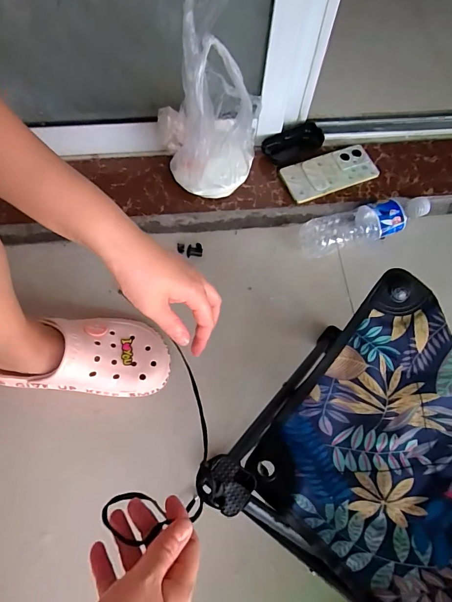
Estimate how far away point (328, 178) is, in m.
0.620
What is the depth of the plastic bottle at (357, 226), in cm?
59.7
